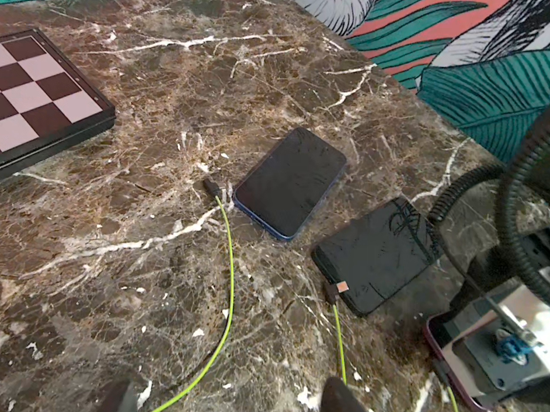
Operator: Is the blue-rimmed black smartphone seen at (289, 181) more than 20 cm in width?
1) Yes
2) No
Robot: 2) No
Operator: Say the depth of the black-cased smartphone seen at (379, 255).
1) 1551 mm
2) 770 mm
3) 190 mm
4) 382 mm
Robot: 4) 382 mm
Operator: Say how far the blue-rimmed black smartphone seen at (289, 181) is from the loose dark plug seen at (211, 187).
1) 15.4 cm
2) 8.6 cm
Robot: 2) 8.6 cm
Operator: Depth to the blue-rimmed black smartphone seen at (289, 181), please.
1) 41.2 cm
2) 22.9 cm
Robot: 1) 41.2 cm
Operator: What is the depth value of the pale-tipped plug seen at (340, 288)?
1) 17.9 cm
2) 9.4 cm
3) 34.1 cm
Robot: 3) 34.1 cm
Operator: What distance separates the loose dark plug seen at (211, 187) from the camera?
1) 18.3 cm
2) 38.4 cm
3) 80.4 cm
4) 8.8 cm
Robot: 2) 38.4 cm
